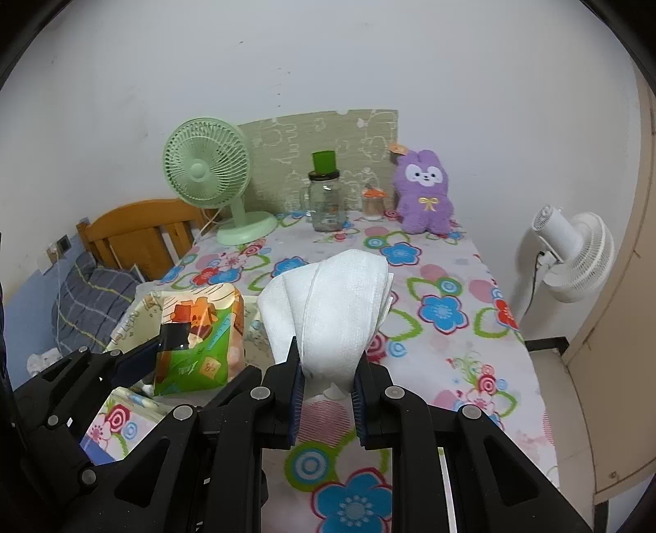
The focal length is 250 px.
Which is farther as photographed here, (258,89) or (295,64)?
(258,89)

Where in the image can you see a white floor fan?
(570, 254)

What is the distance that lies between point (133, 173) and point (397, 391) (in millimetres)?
1041

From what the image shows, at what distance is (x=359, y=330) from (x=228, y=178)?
478 millimetres

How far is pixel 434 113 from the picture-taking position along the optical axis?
0.489 metres

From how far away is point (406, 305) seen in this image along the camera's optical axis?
1.210 ft

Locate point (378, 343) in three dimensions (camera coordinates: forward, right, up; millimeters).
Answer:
(320, 69, -83)

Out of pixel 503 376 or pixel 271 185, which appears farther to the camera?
pixel 271 185

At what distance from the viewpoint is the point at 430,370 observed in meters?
0.275

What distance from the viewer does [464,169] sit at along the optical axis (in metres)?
0.561

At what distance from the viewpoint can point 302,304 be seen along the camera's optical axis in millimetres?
109

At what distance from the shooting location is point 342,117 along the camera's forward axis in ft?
1.771

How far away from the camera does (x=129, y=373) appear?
0.103 meters

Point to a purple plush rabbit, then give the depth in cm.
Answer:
(424, 193), 51.2 cm

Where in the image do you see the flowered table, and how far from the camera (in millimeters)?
(443, 312), 349 millimeters

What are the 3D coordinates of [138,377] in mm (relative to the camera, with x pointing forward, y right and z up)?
(111, -110, -57)

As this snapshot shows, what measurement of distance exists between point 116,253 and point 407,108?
1297 mm

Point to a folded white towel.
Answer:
[332,304]

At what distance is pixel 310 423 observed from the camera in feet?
0.789

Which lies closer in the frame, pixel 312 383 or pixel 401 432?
pixel 401 432

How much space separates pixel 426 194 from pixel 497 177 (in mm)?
282
